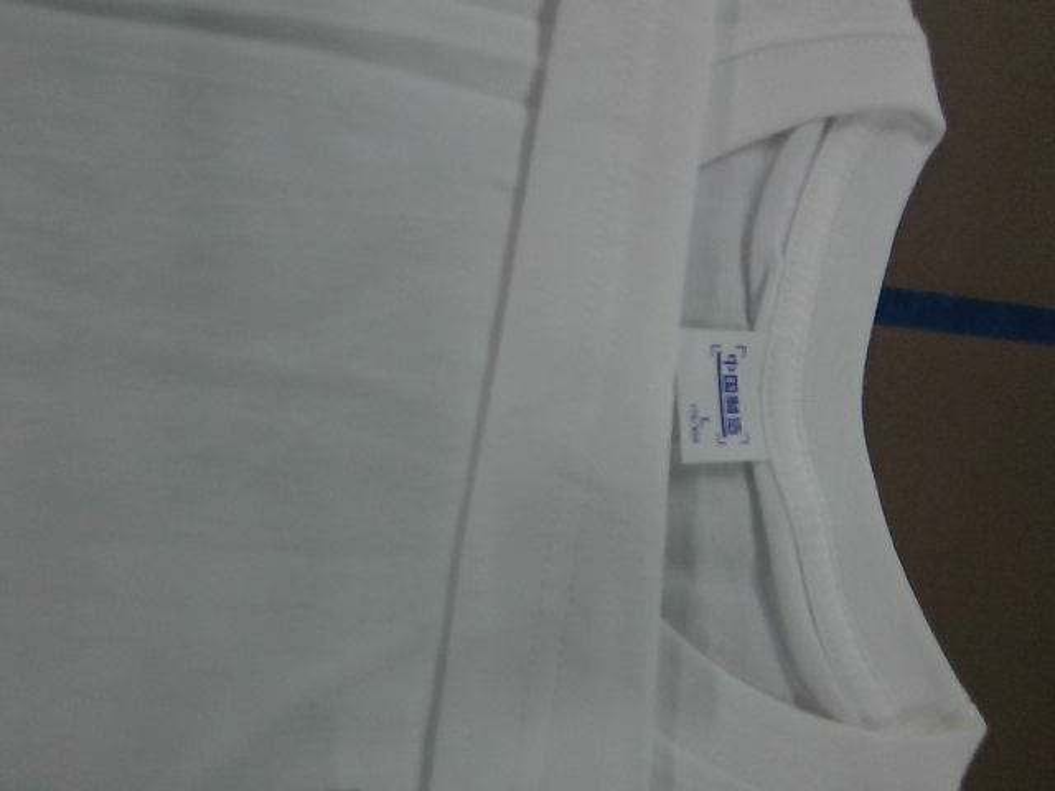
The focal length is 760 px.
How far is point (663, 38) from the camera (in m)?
0.178
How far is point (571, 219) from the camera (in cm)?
16.7
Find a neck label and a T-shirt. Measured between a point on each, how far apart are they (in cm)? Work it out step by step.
Neck label: at (719, 361), depth: about 17.4 cm
T-shirt: at (365, 272), depth: about 15.6 cm
Offset across the image: about 7.9 cm
Depth offset = 17.4 - 15.6 = 1.8 cm
Straight-line distance = sqrt(offset across the image^2 + depth offset^2) = sqrt(7.9^2 + 1.8^2) = 8.1 cm
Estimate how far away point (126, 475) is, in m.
0.142
